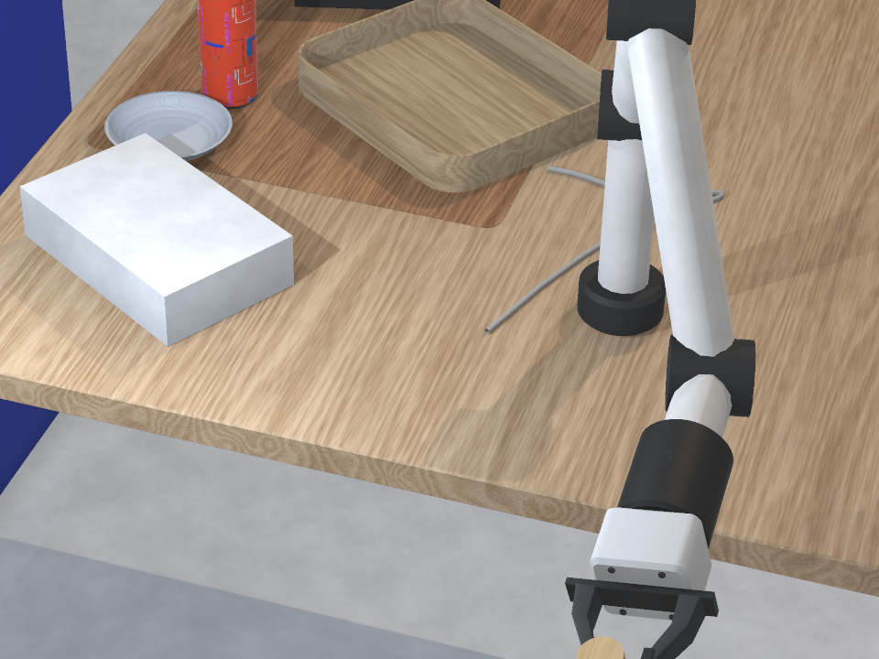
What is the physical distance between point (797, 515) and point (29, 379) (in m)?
0.608

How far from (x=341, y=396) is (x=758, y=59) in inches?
25.78

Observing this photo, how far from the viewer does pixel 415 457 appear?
1753mm

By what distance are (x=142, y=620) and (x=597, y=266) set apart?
3.293 feet

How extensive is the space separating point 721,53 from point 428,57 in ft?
0.939

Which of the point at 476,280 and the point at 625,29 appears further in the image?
the point at 476,280

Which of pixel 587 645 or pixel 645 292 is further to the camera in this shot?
pixel 645 292

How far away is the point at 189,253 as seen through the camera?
1869mm

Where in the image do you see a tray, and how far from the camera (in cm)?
(452,91), 216.9 cm

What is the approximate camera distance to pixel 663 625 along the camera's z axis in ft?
8.848

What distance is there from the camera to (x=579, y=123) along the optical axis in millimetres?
2089

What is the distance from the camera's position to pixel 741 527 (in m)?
1.697

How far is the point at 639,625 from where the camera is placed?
2696 millimetres

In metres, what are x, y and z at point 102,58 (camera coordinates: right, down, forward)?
(-0.542, -0.436, 3.694)

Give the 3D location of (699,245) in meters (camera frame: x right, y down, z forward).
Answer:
(0.180, -0.058, 1.597)

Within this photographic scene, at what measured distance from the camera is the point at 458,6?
2259mm

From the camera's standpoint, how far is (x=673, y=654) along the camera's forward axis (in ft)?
4.807

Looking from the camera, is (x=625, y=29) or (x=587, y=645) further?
(x=625, y=29)

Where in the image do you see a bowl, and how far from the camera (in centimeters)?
(172, 122), 211.3 centimeters
